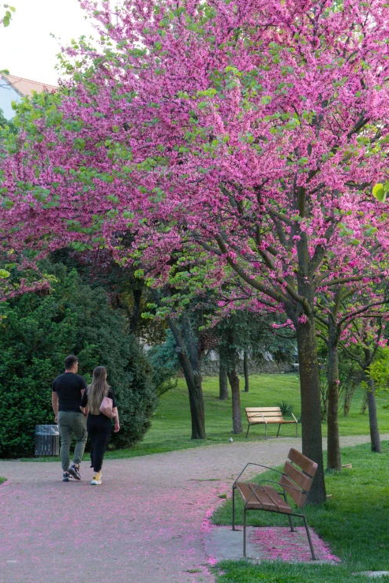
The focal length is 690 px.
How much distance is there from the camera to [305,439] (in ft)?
31.6

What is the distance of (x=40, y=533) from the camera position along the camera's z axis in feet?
24.5

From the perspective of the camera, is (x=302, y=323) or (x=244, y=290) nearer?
(x=302, y=323)

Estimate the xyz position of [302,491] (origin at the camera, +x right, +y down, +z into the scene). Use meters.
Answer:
(1.12, 2.06, 7.12)

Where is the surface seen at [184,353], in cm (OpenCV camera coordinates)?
(-30, 182, 2036)

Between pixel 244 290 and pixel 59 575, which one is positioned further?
pixel 244 290

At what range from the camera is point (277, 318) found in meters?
22.6

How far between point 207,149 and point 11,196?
3.34 metres

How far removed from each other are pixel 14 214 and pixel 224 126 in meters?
3.28

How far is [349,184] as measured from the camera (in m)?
9.95

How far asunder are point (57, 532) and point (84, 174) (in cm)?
485

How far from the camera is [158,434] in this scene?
2399 centimetres

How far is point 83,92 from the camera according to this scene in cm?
1126

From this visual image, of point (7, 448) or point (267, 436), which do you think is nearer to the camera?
point (7, 448)

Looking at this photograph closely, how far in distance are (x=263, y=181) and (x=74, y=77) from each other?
6108 mm

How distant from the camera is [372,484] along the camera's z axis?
1153 centimetres

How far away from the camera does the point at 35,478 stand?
11.6 meters

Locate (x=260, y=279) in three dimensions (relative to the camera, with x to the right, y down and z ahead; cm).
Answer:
(118, -21, 1226)

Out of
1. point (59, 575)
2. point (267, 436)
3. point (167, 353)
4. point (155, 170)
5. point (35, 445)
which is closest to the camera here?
point (59, 575)

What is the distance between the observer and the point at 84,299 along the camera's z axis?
1668cm

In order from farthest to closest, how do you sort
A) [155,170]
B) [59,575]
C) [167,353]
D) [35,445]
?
[167,353] → [35,445] → [155,170] → [59,575]

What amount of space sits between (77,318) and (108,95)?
678cm

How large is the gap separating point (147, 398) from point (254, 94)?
9.85m
